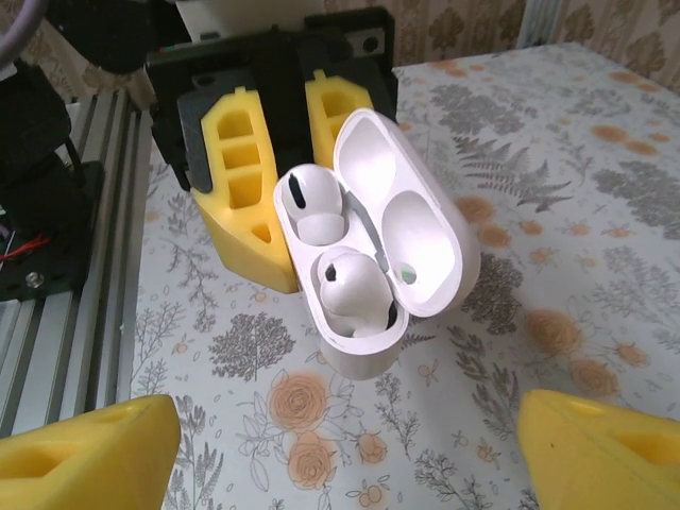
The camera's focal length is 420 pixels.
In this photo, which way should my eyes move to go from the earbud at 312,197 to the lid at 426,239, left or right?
Right.
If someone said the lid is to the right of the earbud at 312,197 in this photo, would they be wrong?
No.
